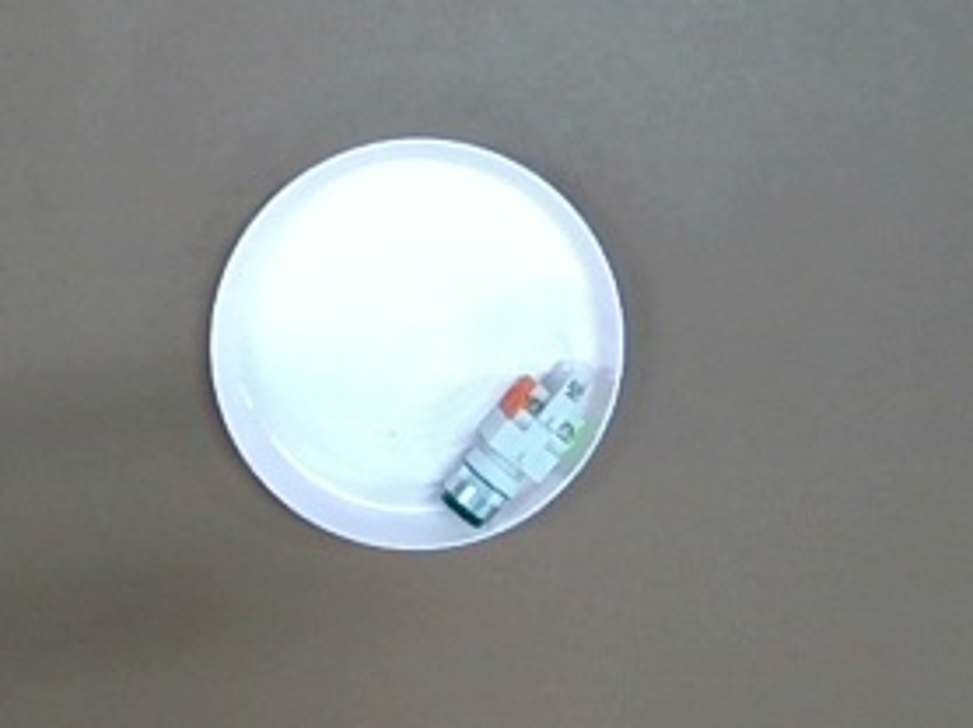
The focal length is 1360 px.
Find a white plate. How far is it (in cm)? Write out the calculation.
Position in the image: (418, 271)
Opposite edges: (211, 344), (621, 344)
Size in the image = 621 − 211 = 410 px
Real size ≈ 18.4 cm
Distance = focal length × real size ÷ size in the image = 1360 × 18.4 ÷ 410 = 61.0 cm
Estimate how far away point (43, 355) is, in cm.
62.2
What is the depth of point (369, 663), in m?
0.644
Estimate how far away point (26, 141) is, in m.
0.607
